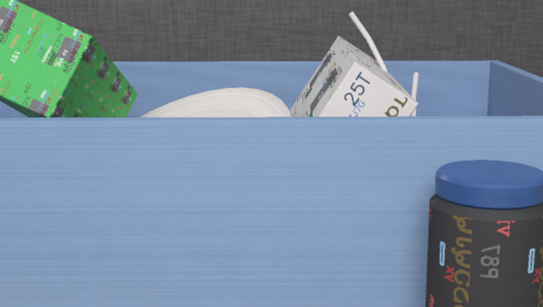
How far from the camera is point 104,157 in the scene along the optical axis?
1.635ft

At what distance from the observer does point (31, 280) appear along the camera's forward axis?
0.520 meters

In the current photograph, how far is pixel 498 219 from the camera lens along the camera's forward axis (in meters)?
0.411

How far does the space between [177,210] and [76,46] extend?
14.3 centimetres

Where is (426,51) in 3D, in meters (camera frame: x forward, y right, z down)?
(1.061, 0.223, -0.147)

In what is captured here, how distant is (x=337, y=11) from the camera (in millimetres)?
1053

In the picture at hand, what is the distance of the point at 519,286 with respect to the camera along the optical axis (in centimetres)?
42.0

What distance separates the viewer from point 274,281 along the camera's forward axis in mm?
512

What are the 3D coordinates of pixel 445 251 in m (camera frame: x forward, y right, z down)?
(0.431, 0.103, 0.058)

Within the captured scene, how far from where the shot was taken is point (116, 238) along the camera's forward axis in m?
0.510

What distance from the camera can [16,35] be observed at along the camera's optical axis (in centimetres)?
54.2

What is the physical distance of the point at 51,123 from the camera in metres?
0.495

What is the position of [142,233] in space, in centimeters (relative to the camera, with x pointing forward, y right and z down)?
(50.9, -8.8, 5.5)
